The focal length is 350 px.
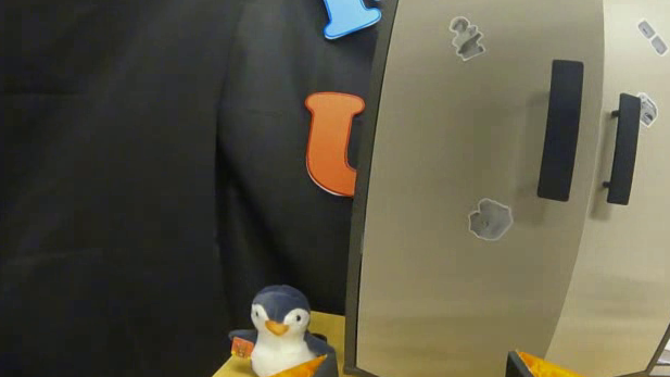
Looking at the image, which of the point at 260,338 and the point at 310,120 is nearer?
the point at 260,338

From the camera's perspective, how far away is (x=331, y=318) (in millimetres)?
942

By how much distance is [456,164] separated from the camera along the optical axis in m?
0.334

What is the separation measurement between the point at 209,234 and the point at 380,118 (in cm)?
69.5

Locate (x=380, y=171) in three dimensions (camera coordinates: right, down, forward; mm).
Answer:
(51, -23, 395)

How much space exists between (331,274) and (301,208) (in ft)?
0.773

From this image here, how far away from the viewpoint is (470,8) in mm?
310

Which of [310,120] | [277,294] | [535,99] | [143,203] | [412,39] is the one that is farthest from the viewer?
[310,120]

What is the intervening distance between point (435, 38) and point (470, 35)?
0.041 m

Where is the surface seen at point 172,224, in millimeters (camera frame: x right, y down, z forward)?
(-420, 91, 810)

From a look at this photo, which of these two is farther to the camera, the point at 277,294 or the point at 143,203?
the point at 143,203

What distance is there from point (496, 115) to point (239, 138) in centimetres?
76.9

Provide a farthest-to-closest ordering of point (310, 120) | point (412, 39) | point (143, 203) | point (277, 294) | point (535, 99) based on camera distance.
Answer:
1. point (310, 120)
2. point (143, 203)
3. point (277, 294)
4. point (412, 39)
5. point (535, 99)

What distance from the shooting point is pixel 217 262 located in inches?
37.08

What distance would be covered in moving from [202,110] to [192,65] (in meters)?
0.135

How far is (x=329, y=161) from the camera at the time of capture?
971 millimetres

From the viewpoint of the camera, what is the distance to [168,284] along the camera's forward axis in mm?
798

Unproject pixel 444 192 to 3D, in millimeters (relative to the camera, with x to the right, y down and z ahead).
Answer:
(112, 5, 344)

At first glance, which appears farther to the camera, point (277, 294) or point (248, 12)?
point (248, 12)

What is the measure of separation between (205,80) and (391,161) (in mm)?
672

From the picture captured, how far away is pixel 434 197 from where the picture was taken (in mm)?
352

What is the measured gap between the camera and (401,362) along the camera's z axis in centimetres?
39.7

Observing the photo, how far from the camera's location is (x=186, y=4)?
2.279 feet
